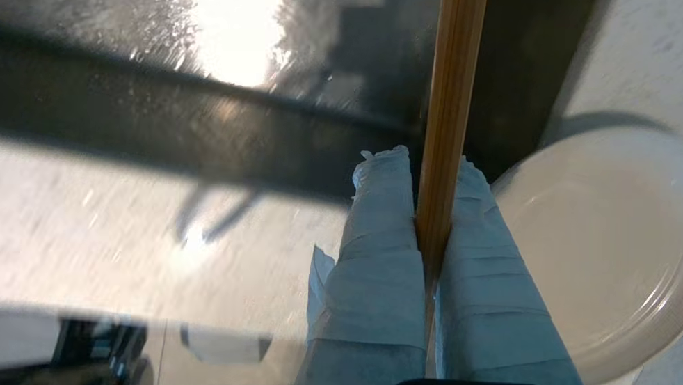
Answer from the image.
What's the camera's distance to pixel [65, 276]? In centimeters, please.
25.9
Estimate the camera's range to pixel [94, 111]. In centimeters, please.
31.3
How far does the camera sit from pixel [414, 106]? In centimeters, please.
46.1
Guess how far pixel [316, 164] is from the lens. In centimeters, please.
32.2
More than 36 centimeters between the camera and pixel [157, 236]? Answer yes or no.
no
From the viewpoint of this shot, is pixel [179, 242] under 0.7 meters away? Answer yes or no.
yes
